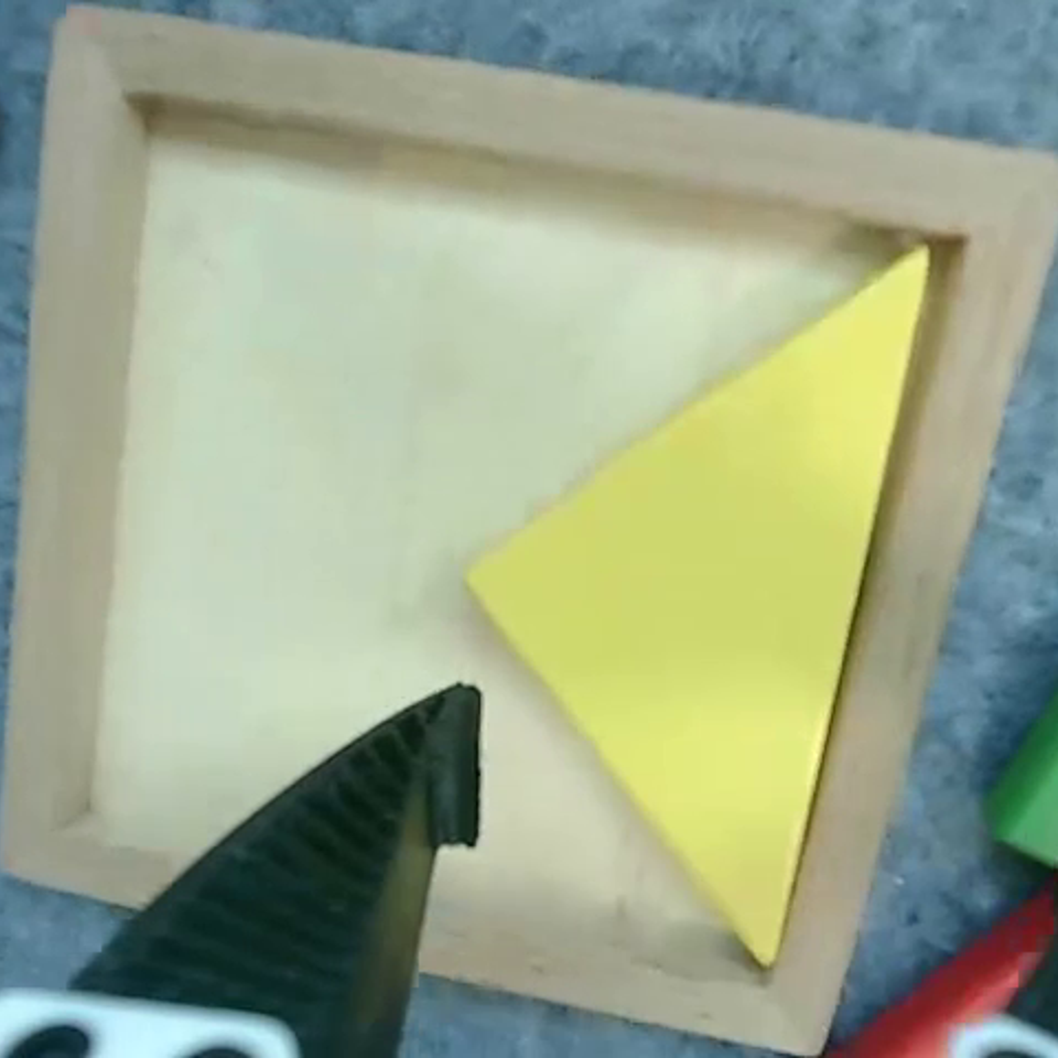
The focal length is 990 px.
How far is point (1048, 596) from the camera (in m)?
0.13
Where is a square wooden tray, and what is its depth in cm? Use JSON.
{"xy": [547, 135], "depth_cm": 12.2}
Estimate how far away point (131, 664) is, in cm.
14.4
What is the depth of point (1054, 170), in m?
0.12
